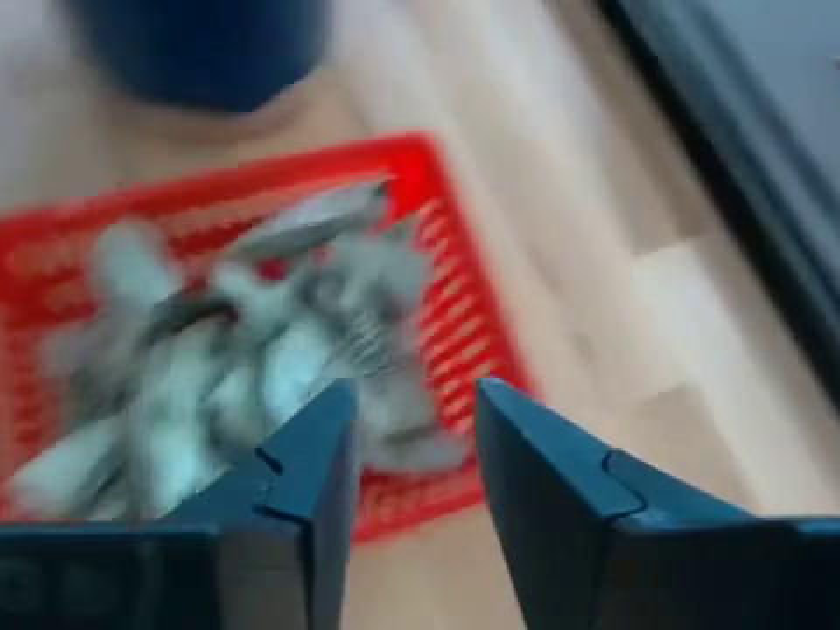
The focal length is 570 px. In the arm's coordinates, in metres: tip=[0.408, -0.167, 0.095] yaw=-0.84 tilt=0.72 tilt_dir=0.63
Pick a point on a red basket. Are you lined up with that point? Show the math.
Red basket: pixel (6, 289)
Going straight down, the gripper lands at: (388, 454)
Error right in the image ~ -0.119 m
Error up in the image ~ 0.047 m
Image right, in the arm's axes = (cos(yaw), sin(yaw)) = (cos(-0.84), sin(-0.84)) = (0.667, -0.745)
Image up, in the arm's axes = (-sin(yaw), cos(yaw)) = (0.745, 0.667)
Move = error right * image right + error up * image up = -0.119 * (0.667, -0.745) + 0.047 * (0.745, 0.667) = (-0.044, 0.120) m
Goal = tip + move = (0.408, -0.167) + (-0.044, 0.120) = (0.364, -0.047) m
Distance to move = sqrt((-0.044)**2 + 0.120**2) = 0.128 m
Lined up (within 0.02 m)? 0.128 >= 0.02, so no
